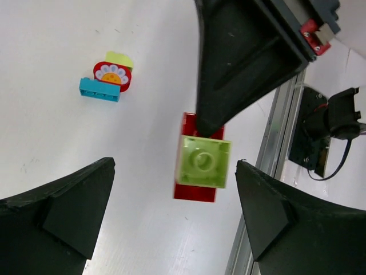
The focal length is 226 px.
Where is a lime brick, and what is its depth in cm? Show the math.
Pixel: (119, 58)
Edge pixels: (106, 54), (132, 63)
Size in the image = √((132 - 106)² + (63 - 54)²) = 28 px
Real size ≈ 4.7 cm
Distance = focal length × real size / size in the image = 226 × 4.7 / 28 = 37.9 cm
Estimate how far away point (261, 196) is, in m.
0.102
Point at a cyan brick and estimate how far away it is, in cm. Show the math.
Pixel: (100, 90)
Edge pixels: (79, 85), (119, 93)
Size in the image = √((119 - 79)² + (93 - 85)²) = 41 px
Real size ≈ 6.4 cm
Distance = focal length × real size / size in the image = 226 × 6.4 / 41 = 35.3 cm
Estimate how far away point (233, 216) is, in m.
0.443
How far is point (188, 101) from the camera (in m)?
0.455
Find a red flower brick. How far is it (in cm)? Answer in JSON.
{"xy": [113, 74], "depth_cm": 38.2}
